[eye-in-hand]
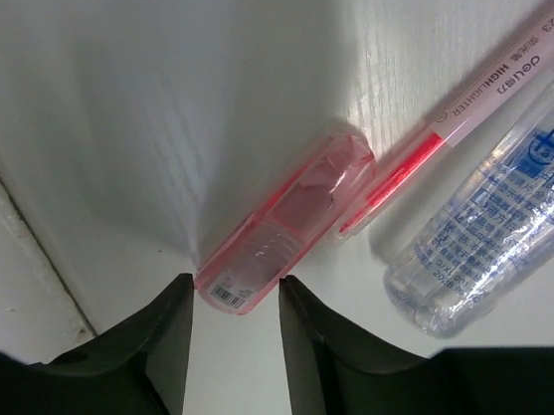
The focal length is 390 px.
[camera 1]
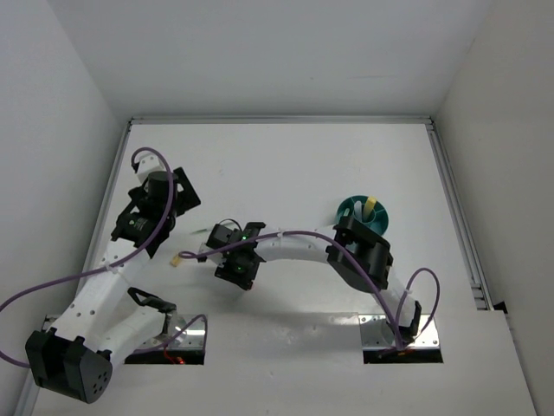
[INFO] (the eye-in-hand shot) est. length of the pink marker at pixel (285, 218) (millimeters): 85
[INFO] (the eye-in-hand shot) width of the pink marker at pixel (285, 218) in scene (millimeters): 23
